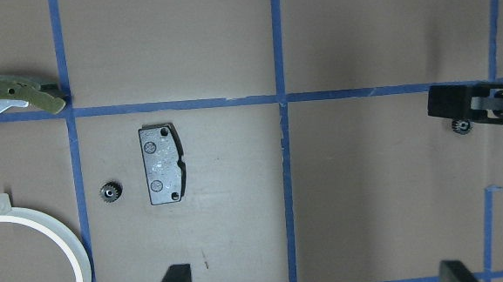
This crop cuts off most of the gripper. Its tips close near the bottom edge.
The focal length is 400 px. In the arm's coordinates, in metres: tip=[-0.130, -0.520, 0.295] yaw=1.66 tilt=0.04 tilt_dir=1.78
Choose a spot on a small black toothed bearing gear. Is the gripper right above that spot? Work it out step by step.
Small black toothed bearing gear: at (111, 191)
Going straight down, the gripper lands at: (283, 146)
Error right in the image ≈ -0.198 m
Error up in the image ≈ -0.046 m
Image right, in the arm's axes = (cos(yaw), sin(yaw)) = (cos(1.66), sin(1.66)) = (-0.089, 0.996)
Image up, in the arm's axes = (-sin(yaw), cos(yaw)) = (-0.996, -0.089)
Move = error right * image right + error up * image up = -0.198 * (-0.089, 0.996) + (-0.046) * (-0.996, -0.089) = (0.063, -0.193) m
Goal = tip + move = (-0.130, -0.520) + (0.063, -0.193) = (-0.067, -0.713) m
Distance to move = sqrt(0.063^2 + (-0.193)^2) = 0.203 m
Lined up (within 0.02 m)? 0.203 >= 0.02, so no
